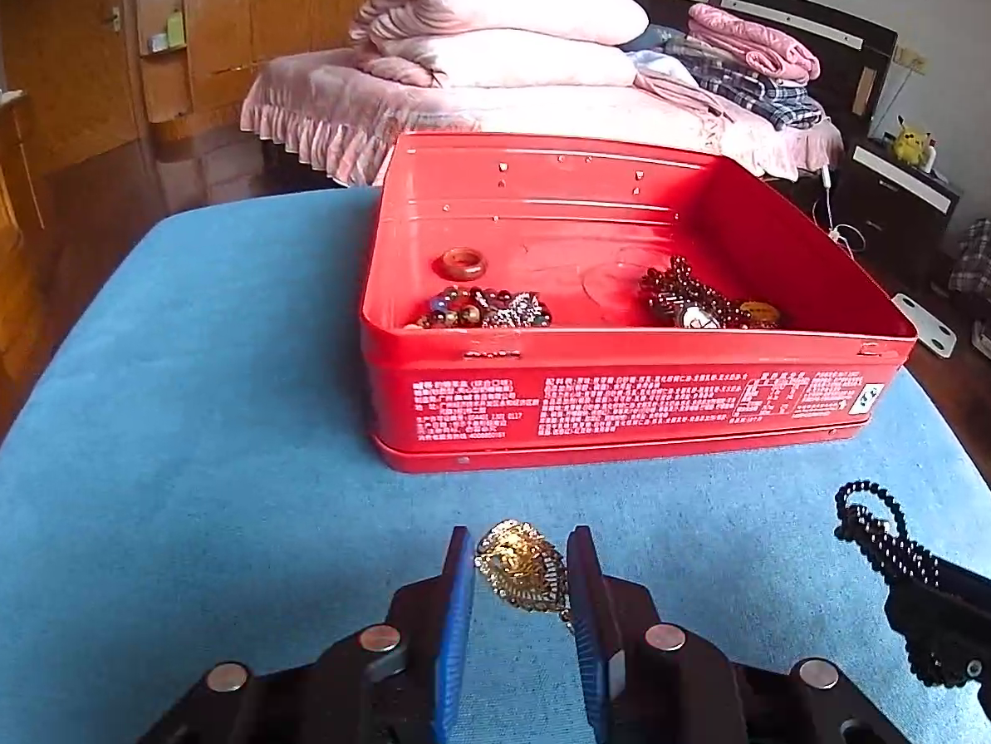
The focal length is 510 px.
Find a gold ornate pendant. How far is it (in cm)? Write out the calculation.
Location: (521, 569)
Edges: (505, 602), (556, 548)
Size in pixels = √((556 - 505)² + (602 - 548)²) = 74 px
Real size ≈ 1.9 cm
Depth = focal length · real size / size in pixels = 510 · 1.9 / 74 = 13.1 cm
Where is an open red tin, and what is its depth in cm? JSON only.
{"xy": [604, 410], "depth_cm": 18.3}
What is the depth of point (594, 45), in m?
1.065
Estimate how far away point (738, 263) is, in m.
0.341
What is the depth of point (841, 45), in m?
1.513
